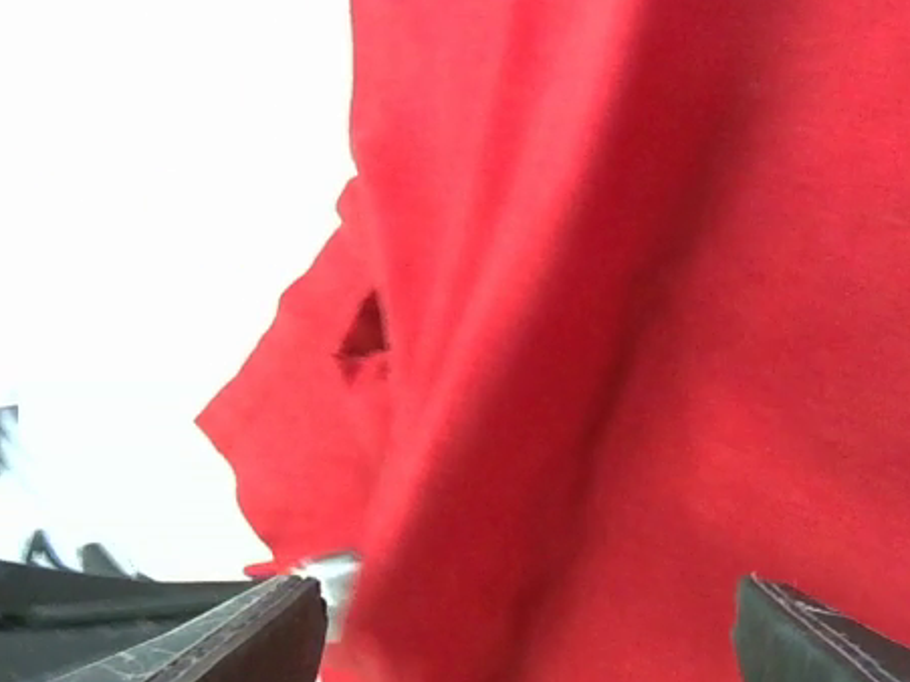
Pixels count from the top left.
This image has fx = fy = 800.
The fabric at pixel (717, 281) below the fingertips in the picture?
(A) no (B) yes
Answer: A
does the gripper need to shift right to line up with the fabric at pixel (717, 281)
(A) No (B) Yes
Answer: B
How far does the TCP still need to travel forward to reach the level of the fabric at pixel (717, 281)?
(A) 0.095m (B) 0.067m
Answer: A
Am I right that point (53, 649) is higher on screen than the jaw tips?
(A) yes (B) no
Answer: B
